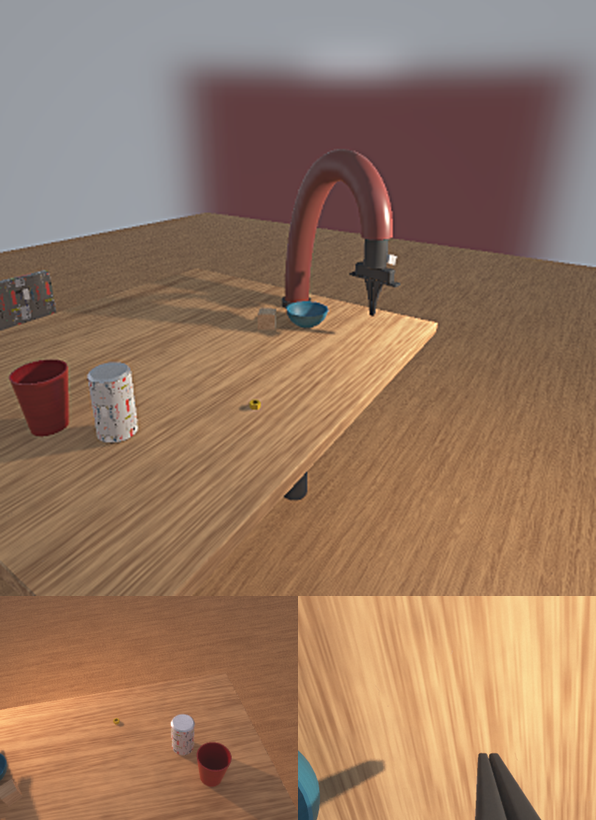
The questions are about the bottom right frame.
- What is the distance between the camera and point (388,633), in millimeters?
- Roughly 171 mm.
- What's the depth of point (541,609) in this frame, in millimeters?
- Roughly 164 mm.
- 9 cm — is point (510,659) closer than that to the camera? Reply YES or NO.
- NO.
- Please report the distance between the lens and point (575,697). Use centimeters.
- Roughly 18.2 cm.
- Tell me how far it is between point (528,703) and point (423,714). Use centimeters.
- Roughly 8.4 cm.
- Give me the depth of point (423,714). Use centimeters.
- Roughly 18.9 cm.
